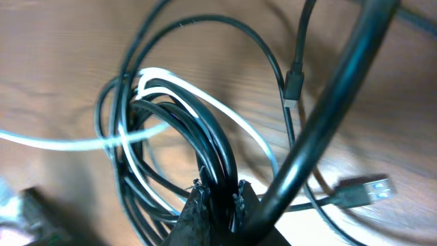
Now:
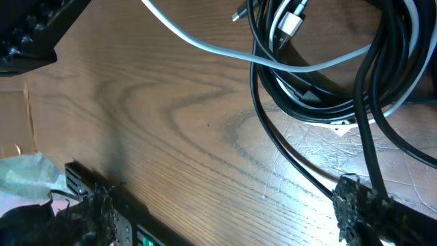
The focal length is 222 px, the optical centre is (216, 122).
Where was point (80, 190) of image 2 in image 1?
[37, 224]
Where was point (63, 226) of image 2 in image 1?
on the gripper
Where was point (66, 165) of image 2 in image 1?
[26, 190]
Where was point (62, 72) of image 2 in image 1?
[39, 89]
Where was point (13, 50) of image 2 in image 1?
moved
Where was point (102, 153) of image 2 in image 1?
[69, 182]
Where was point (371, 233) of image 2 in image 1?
on the gripper
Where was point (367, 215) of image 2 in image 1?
on the gripper
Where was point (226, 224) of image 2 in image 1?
out of view
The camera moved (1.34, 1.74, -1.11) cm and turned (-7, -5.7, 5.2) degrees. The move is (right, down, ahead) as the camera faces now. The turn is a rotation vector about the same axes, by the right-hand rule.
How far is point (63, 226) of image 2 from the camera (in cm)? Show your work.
Same point in image 1: it moves with the camera, so can't triangulate
Depth by eye ≈ 6.7 cm
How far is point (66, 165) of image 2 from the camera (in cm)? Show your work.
Same point in image 1: (26, 190)
Lens distortion: small
With the camera's turn undone = (26, 190) rotated by (7, 5.7, -5.2) degrees = (71, 172)
Shift in y = 172 - 165 = 7 px, too small to triangulate
Depth by eye ≈ 51.4 cm
